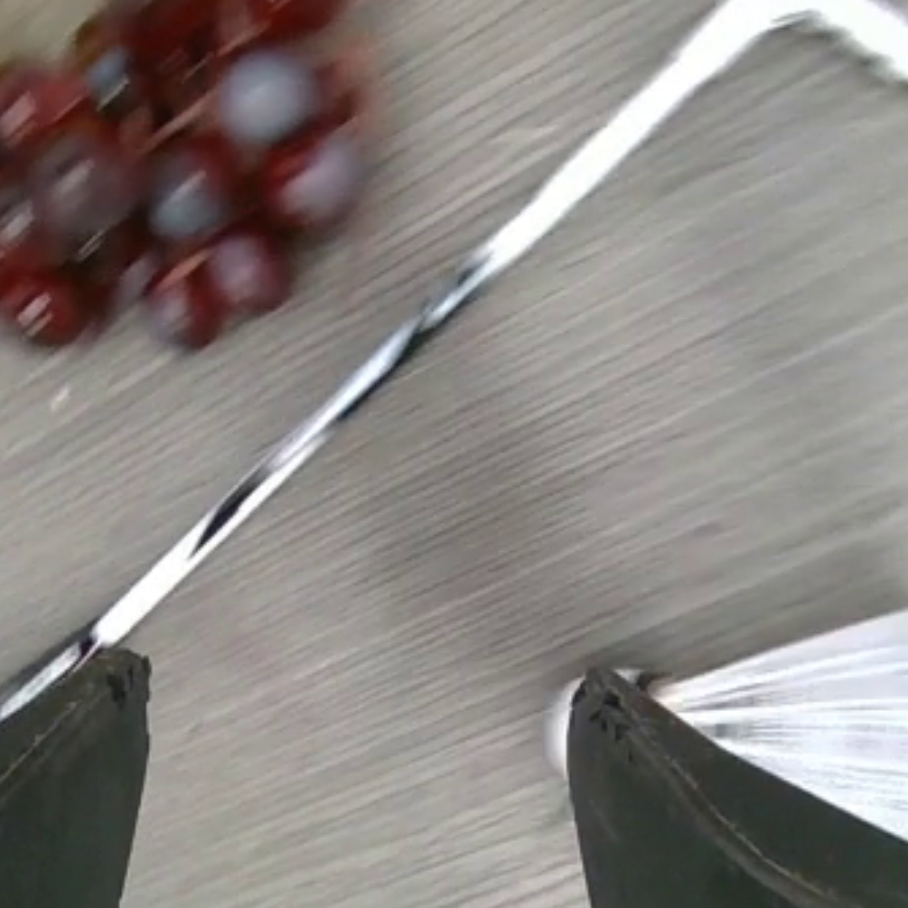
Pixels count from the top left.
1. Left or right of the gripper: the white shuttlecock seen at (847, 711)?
right
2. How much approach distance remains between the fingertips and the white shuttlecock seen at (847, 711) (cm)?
3.8
